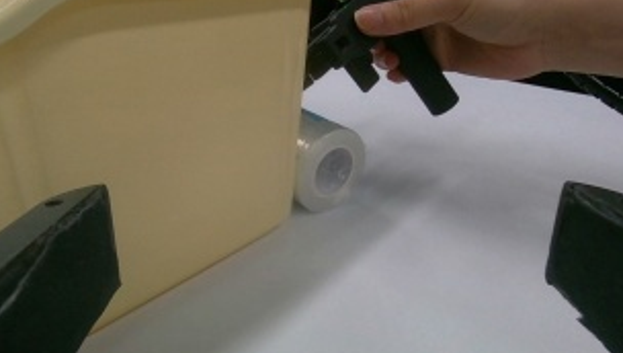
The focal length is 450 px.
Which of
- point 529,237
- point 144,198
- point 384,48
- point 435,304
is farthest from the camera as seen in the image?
point 384,48

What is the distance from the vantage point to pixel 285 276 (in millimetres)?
246

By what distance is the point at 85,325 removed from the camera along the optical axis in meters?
0.077

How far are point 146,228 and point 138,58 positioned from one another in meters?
0.077

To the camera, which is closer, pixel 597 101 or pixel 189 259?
pixel 189 259

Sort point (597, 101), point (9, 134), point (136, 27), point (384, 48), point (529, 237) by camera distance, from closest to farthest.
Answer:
1. point (9, 134)
2. point (136, 27)
3. point (529, 237)
4. point (384, 48)
5. point (597, 101)

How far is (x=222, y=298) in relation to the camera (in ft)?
0.747

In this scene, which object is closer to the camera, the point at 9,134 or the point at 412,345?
the point at 9,134

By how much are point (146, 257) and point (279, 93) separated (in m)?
0.105

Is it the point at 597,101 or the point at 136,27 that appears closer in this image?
the point at 136,27

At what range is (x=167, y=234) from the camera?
20.9 cm

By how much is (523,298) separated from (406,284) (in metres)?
0.062

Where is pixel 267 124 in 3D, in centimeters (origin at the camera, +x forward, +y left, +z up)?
(23.5, 2.4, 2.8)

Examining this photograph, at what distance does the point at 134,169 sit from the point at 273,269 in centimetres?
10.4

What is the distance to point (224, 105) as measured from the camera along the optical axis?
8.09 inches

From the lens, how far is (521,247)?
288 millimetres

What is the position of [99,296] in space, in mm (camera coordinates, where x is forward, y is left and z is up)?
(83, 40, -23)

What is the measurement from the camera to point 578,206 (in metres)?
0.085

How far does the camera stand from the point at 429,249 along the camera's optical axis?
27.9 centimetres

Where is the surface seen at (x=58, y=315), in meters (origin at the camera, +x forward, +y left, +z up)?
(0.069, 0.041, -0.022)

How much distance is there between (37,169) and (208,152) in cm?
7.7

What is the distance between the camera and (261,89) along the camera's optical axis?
8.69 inches

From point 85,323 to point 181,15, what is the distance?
0.128 metres
